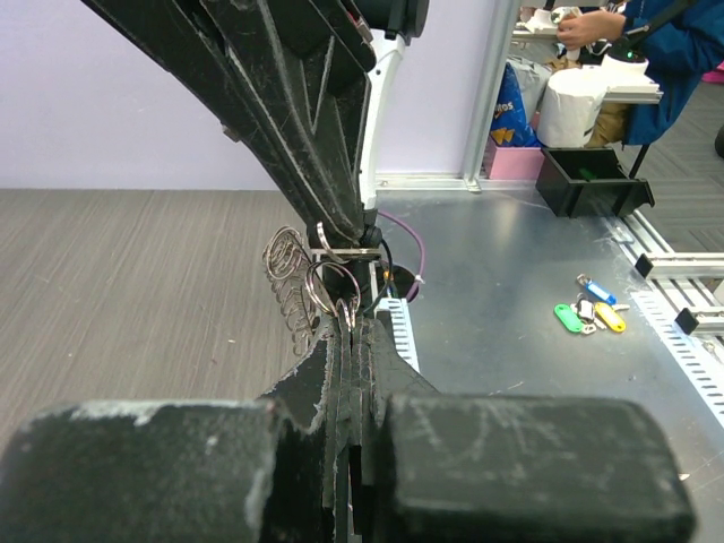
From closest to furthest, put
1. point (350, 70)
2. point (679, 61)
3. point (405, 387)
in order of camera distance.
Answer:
point (405, 387), point (350, 70), point (679, 61)

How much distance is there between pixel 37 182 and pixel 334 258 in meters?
0.904

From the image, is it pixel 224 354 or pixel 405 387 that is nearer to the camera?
pixel 405 387

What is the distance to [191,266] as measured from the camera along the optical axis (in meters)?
0.659

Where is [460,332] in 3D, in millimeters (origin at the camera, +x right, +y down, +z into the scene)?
(130, 77, 592)

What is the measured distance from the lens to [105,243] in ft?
2.259

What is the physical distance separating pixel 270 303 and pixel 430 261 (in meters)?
0.252

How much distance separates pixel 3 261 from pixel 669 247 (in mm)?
1049

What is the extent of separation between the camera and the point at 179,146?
0.774m

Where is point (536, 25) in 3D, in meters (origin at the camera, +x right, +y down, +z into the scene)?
(0.613, -0.876, 1.549)

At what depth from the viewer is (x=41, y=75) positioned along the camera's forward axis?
2.256ft

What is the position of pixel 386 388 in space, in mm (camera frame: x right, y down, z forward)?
(4, 21, 83)

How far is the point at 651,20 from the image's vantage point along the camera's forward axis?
1.080 m

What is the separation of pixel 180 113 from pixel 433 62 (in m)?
0.436

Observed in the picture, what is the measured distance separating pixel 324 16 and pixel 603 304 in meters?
0.598

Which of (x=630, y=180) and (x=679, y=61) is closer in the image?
(x=630, y=180)

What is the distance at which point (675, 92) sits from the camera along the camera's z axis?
121.3 centimetres

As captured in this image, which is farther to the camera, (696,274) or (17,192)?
(17,192)

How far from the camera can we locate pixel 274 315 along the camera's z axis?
0.597m

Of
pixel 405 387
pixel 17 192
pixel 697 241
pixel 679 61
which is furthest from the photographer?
pixel 697 241

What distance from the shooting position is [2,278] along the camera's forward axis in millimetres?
622

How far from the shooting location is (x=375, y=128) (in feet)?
1.662

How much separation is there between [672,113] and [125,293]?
147.5cm
